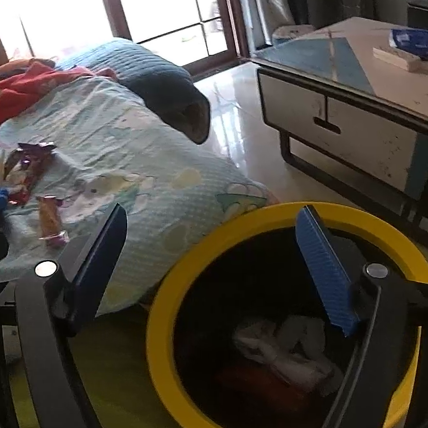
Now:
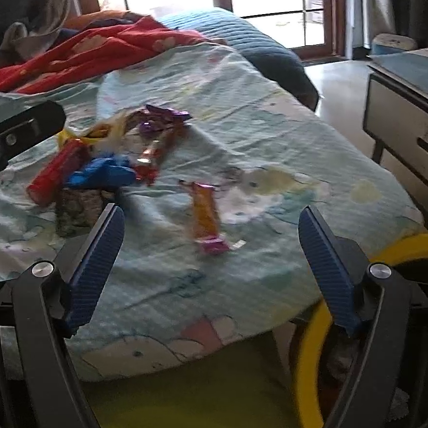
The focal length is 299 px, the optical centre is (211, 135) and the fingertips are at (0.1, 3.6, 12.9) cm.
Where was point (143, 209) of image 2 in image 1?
[15, 225]
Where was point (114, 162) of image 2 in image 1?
out of view
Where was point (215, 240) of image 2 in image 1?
[55, 236]
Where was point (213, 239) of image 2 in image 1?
[54, 236]
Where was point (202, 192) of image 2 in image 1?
[45, 202]
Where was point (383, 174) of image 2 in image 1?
[210, 159]
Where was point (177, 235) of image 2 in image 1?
[35, 239]
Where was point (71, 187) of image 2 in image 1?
out of view
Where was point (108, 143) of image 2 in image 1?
out of view
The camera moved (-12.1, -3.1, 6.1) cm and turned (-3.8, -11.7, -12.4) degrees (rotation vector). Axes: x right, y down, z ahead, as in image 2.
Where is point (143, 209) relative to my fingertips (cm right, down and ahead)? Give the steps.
In image 1: (15, 225)
Lens distortion: too large to triangulate
Depth ≈ 27.4 cm
Right of the camera ≈ -6.6 cm
Down from the camera ≈ 7.1 cm
Offset = (right, down, depth) - fingertips = (-6.6, 7.1, 27.4) - (0.1, 3.6, 12.9) = (-6.7, 3.5, 14.5) cm
Would closing now pinch that exact spot? no
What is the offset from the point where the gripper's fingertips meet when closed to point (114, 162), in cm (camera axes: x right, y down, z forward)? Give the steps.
In image 1: out of view, so can't triangulate
Depth ≈ 29.5 cm
Right of the camera ≈ -10.0 cm
Down from the camera ≈ 2.8 cm
Offset = (right, down, depth) - fingertips = (-10.0, 2.8, 29.5) - (0.1, 3.6, 12.9) = (-10.1, -0.8, 16.6) cm
Would closing now pinch that exact spot? no
